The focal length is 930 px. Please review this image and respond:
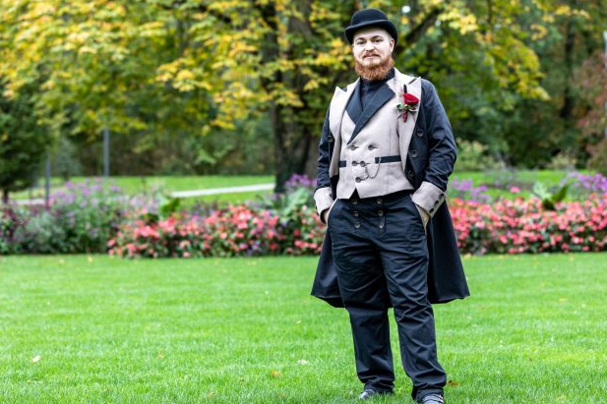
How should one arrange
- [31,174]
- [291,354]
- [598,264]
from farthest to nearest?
[31,174] > [598,264] > [291,354]

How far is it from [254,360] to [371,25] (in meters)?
2.56

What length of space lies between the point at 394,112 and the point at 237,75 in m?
9.74

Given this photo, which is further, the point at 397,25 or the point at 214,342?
the point at 397,25

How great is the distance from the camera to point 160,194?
50.8 ft

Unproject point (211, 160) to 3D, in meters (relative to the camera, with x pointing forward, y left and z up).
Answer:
(42.09, 4.20, 1.88)

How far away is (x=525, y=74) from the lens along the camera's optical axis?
1721cm

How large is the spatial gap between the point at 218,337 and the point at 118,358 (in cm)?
101

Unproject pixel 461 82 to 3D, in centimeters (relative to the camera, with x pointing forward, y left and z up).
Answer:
(2082, -357, 271)

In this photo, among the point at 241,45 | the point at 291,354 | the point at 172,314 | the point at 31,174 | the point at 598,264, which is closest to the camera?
the point at 291,354

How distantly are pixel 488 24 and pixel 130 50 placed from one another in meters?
6.26

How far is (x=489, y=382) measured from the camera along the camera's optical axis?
5.16 meters

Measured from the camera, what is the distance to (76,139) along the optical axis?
41204 millimetres

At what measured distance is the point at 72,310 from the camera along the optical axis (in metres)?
8.67

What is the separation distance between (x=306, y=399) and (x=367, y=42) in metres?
1.89

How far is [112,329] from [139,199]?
8.49m

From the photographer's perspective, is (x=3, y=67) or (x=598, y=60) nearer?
(x=3, y=67)

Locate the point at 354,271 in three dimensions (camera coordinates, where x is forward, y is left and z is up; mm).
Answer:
(4722, -261, -357)

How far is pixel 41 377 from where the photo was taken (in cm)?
563

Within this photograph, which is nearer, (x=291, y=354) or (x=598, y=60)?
(x=291, y=354)

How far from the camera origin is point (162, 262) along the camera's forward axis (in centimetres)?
1323

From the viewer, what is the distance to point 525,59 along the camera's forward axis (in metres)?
16.8

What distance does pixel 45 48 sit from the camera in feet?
49.6
